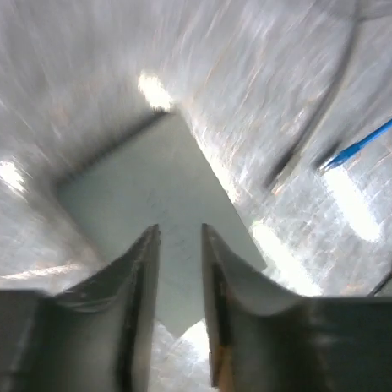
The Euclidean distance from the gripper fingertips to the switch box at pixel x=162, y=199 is 9.2 cm.
